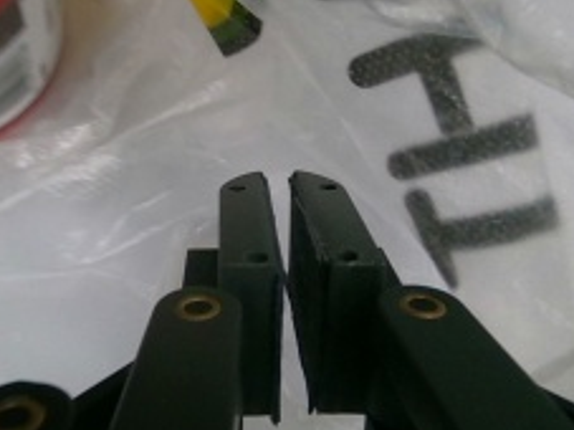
<question>If you measured straight from the point at x=403, y=36 to the point at x=398, y=125 with a ruler, what would you get?
1) 16 millimeters
2) 30 millimeters</question>
<answer>2</answer>
<question>From where this photo was taken, how far away is the point at x=519, y=110?
1) 812 millimeters
2) 394 millimeters
3) 93 millimeters
4) 191 millimeters</question>
<answer>4</answer>
<question>Depth reading at the point at x=39, y=266?
1) 66 millimeters
2) 250 millimeters
3) 128 millimeters</question>
<answer>3</answer>
<question>Give me the depth of the point at x=403, y=36.
1) 177 millimeters
2) 383 millimeters</question>
<answer>1</answer>
<question>The point at x=216, y=54 — depth?
1) 150 millimeters
2) 235 millimeters</question>
<answer>1</answer>
<question>If I'm looking through this camera, how far away is the point at x=147, y=256?
1) 138 millimeters
2) 225 millimeters
3) 85 millimeters
4) 52 millimeters</question>
<answer>1</answer>
<question>How far is the point at x=39, y=266 to the point at x=147, y=256?
1) 42 millimeters
2) 26 millimeters
3) 66 millimeters</question>
<answer>2</answer>
<question>What depth would a depth sensor at the camera report for the point at x=152, y=92?
1) 58 millimeters
2) 91 millimeters
3) 143 millimeters
4) 37 millimeters</question>
<answer>3</answer>
